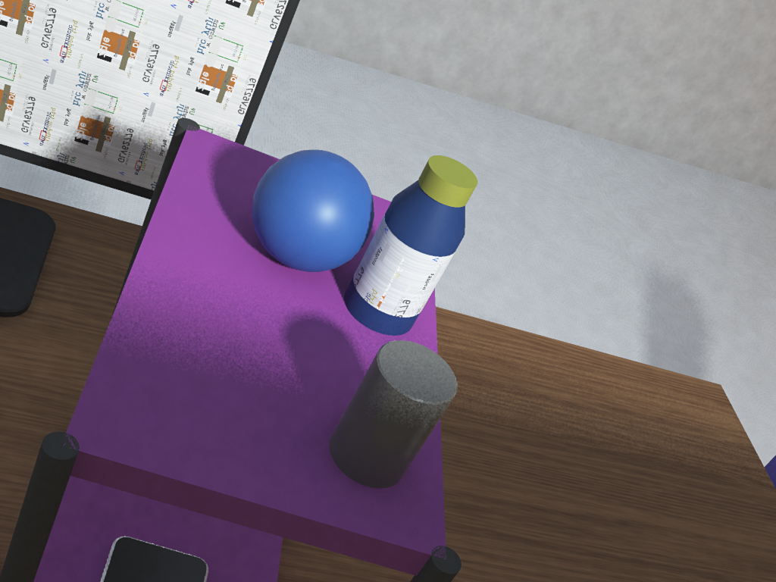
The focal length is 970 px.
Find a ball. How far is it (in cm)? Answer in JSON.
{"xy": [313, 211], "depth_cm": 53.7}
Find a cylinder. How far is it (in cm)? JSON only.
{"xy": [392, 414], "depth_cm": 44.4}
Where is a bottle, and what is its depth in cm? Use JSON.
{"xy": [411, 248], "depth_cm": 53.6}
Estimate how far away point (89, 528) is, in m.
0.742
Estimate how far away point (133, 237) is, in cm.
106.2
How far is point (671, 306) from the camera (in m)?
2.903
